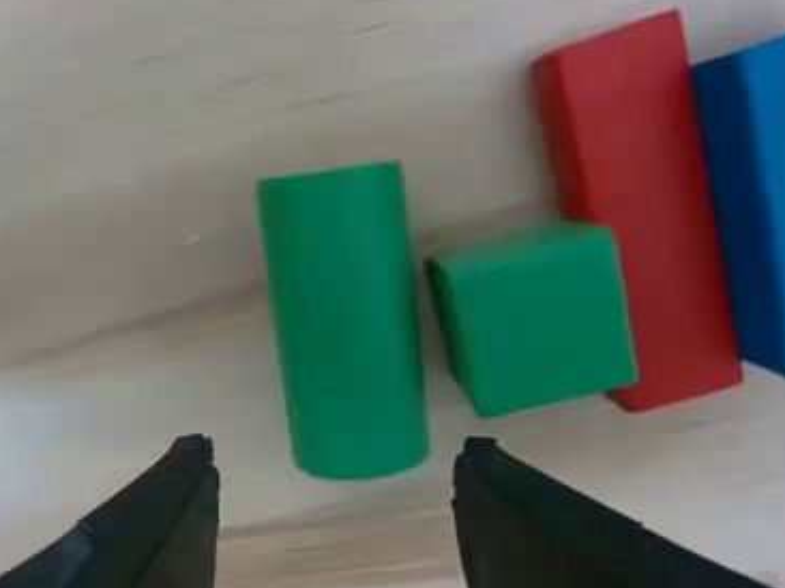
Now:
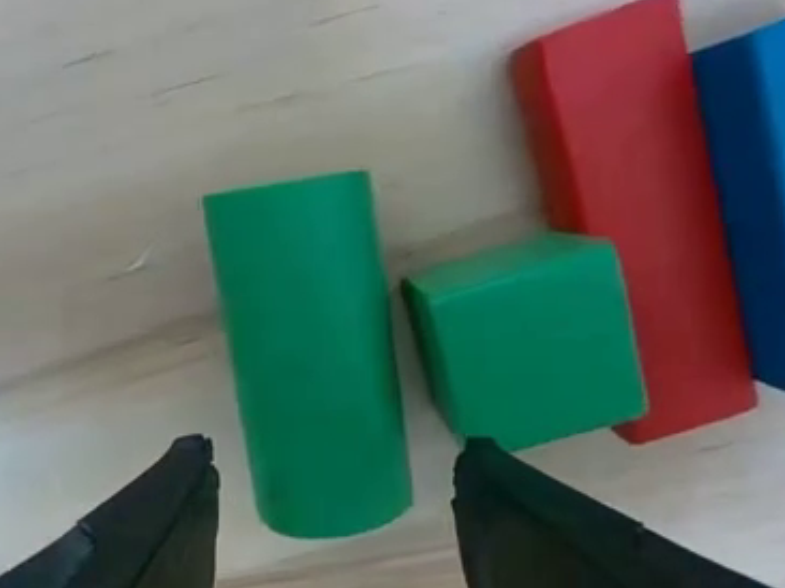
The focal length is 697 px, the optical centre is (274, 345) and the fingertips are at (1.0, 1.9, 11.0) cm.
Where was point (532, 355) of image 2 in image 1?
[538, 326]
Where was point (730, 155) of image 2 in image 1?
[722, 156]
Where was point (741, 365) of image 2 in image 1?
[729, 345]
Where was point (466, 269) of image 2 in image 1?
[484, 251]
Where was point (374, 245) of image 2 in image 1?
[403, 229]
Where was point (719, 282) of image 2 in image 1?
[710, 269]
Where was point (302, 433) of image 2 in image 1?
[334, 388]
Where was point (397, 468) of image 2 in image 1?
[416, 424]
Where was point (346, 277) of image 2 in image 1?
[378, 256]
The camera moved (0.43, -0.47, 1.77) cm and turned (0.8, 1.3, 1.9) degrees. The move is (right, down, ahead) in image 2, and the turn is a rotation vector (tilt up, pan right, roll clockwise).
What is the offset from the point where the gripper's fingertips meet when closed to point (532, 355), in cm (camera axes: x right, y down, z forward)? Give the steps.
Same point in image 1: (538, 326)
Lens distortion: small
Corrected for the turn = (538, 326) rotated by (-0.8, -1.3, -1.9) degrees = (519, 327)
Parallax in y = 327 - 355 = -28 px
Pixels from centre = 327 - 345 = -18 px
Depth = (focal length * move down - pixels from centre * move ahead) / parallax = (697 * (-0.47) - (-18) * 1.77) / (-28) = (-327.59 - (-31.86)) / (-28) = -295.73 / (-28) = 10.6 cm
Right of the camera = (x - centre x) * depth / focal length = (532 - 274) * 10.6 / 697 = 3.9 cm
Down from the camera = (y - centre y) * depth / focal length = (355 - 345) * 10.6 / 697 = 0.2 cm
Offset = (right, down, depth) - fingertips = (3.9, 0.2, 10.6) - (1.0, 1.9, 11.0) = (2.9, -1.7, -0.4) cm
If I closed now, would that point be between the fingertips? maybe
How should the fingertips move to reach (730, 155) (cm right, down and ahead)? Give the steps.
Same point in image 1: (722, 156)
Lens distortion: small
Corrected for the turn = (722, 156) rotated by (-0.8, -1.3, -1.9) degrees = (692, 155)
Parallax in x = 692 - 730 = -38 px
Pixels from centre = 692 - 274 = 418 px
Depth = (focal length * move right - pixels from centre * move ahead) / parallax = (697 * 0.43 - 418 * 1.77) / (-38) = (299.71 - 739.86) / (-38) = -440.15 / (-38) = 11.6 cm
Right of the camera = (x - centre x) * depth / focal length = (730 - 274) * 11.6 / 697 = 7.6 cm
Down from the camera = (y - centre y) * depth / focal length = (155 - 345) * 11.6 / 697 = -3.2 cm
Offset = (right, down, depth) - fingertips = (7.6, -3.2, 11.6) - (1.0, 1.9, 11.0) = (6.6, -5.1, 0.6) cm
If I closed now, would that point be between the fingertips? no
